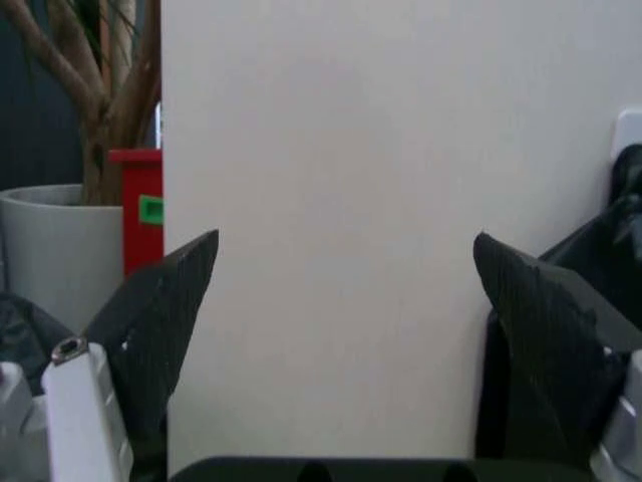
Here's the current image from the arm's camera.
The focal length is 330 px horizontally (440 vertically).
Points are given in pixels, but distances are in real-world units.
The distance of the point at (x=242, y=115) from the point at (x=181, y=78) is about 3.5 in.
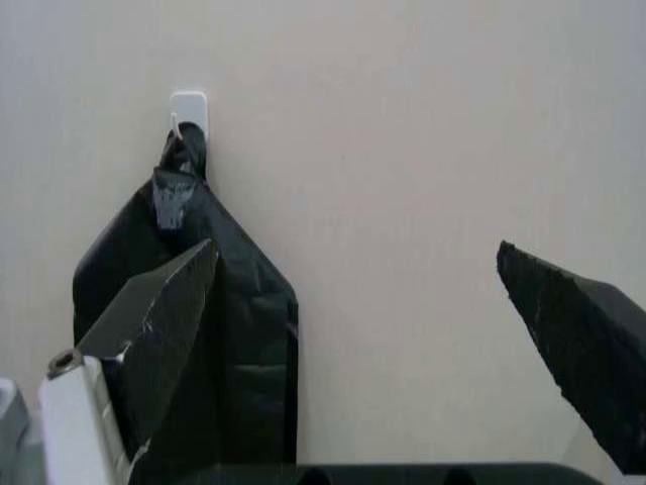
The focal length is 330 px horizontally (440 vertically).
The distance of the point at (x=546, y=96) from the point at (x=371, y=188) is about 8.7 in.
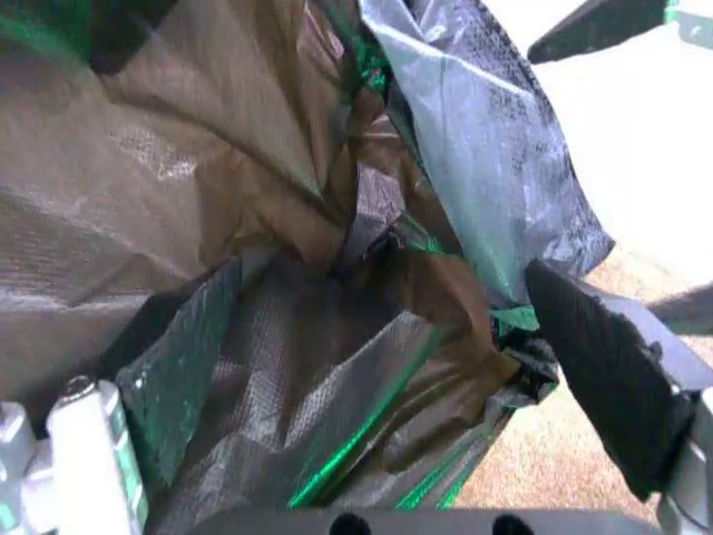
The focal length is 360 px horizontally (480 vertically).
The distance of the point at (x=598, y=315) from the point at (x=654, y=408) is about 0.8 in.
